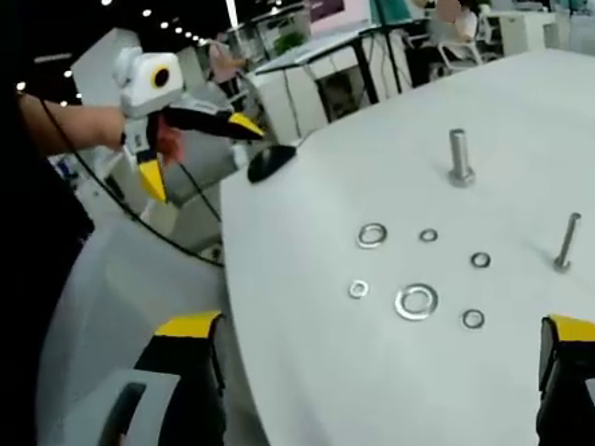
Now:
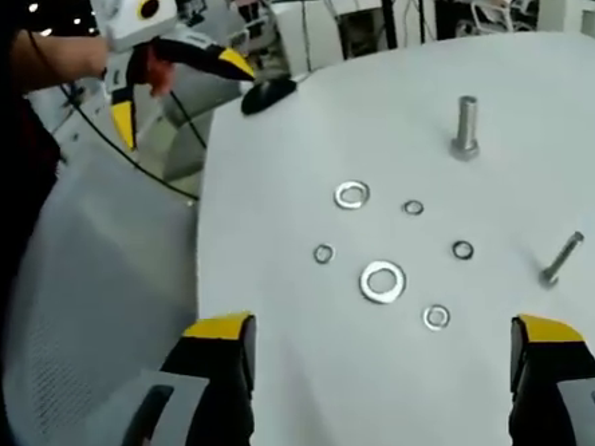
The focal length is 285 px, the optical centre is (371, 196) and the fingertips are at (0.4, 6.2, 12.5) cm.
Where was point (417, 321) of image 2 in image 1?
[455, 327]
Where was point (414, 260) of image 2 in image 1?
[440, 278]
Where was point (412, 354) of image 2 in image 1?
[456, 357]
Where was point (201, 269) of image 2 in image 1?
[239, 326]
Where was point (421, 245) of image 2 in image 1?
[442, 264]
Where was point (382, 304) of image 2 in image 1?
[419, 321]
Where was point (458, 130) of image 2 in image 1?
[454, 161]
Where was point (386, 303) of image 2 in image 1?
[422, 319]
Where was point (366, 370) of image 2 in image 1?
[417, 380]
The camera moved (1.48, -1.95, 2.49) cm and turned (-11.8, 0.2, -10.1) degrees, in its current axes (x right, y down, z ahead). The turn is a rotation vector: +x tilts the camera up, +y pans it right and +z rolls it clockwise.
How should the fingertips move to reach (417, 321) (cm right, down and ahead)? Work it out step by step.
Match in image 1: (455, 327)
Lens distortion: too large to triangulate
Depth: about 18.1 cm
Right of the camera: about 3.2 cm
Down from the camera: about 8.6 cm
Offset = (right, down, depth) - fingertips = (3.2, 8.6, 18.1) - (0.4, 6.2, 12.5) = (2.8, 2.4, 5.6) cm
Between the fingers? no
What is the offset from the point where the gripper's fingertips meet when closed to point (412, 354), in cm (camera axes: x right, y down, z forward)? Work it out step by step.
Match in image 1: (456, 357)
Lens distortion: too large to triangulate
Depth: about 16.5 cm
Right of the camera: about 2.7 cm
Down from the camera: about 10.3 cm
Offset = (right, down, depth) - fingertips = (2.7, 10.3, 16.5) - (0.4, 6.2, 12.5) = (2.3, 4.1, 4.0) cm
Between the fingers? no
